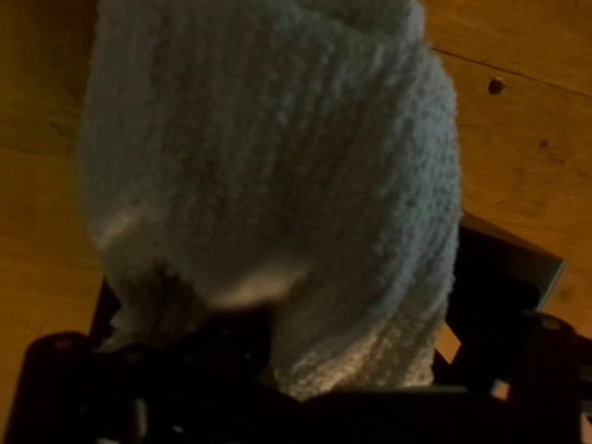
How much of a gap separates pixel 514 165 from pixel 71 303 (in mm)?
275

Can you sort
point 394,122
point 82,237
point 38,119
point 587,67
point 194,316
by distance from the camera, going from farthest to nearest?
point 587,67
point 82,237
point 38,119
point 194,316
point 394,122

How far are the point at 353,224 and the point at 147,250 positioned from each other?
0.058 m

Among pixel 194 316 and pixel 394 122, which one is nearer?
pixel 394 122

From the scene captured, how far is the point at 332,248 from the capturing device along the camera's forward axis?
117mm

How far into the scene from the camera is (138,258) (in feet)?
0.416

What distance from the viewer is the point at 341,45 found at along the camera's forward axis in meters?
0.108

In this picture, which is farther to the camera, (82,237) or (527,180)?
(527,180)

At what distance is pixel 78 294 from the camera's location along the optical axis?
0.845 ft

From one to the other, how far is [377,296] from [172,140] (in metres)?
0.066

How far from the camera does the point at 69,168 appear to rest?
0.236 m

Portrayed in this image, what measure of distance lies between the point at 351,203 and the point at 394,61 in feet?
0.114

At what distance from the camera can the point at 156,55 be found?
114mm

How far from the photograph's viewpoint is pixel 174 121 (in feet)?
0.383

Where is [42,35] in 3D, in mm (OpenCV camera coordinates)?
(-125, -92, 215)

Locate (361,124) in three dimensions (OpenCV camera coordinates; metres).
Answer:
(0.016, -0.023, 0.110)

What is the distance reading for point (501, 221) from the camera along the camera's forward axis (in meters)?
0.290

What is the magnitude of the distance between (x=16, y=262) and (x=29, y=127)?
78 mm

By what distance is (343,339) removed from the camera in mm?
117

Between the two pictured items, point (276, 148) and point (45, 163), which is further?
point (45, 163)

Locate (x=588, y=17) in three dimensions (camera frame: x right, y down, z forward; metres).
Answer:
(0.159, -0.111, 0.260)

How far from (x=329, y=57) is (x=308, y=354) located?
0.246 ft

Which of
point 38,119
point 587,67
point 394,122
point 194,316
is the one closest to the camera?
point 394,122
